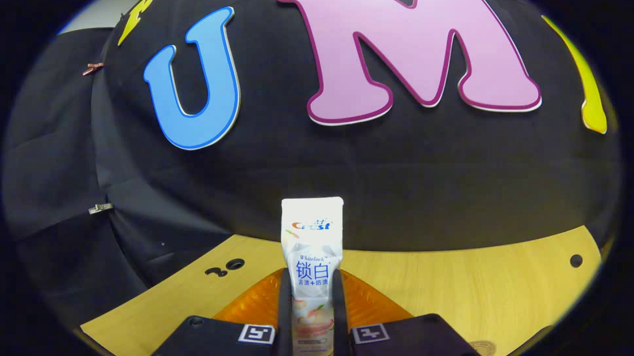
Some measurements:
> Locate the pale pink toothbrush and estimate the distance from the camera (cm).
No pale pink toothbrush in view, so I can't say.
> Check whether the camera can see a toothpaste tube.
yep
